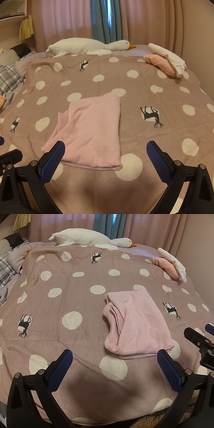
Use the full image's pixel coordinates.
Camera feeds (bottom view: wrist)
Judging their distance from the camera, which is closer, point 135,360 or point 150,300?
point 135,360

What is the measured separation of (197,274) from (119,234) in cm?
116.1

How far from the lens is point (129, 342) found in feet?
0.709

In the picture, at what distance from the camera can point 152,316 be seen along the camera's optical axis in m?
0.285

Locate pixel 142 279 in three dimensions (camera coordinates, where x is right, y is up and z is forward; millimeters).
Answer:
(197, 234, 514)

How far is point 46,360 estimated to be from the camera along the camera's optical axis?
0.694ft

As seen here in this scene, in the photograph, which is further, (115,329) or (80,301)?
(80,301)

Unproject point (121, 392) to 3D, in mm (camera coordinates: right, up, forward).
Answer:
(29, -158, 183)

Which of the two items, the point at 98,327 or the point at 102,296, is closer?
the point at 98,327

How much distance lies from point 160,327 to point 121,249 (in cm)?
85.4

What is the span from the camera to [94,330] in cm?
28.4

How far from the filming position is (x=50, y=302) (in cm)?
35.1

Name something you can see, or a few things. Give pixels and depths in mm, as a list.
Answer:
- pink striped garment [137, 324]: 277 mm
- plush goose [91, 238]: 573 mm
- dotted bedspread [66, 296]: 376 mm

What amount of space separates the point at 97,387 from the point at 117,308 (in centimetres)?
21.0

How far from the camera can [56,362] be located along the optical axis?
84 mm

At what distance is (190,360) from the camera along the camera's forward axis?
228 mm

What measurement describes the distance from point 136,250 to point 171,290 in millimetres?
651

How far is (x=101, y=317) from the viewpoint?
1.039 ft
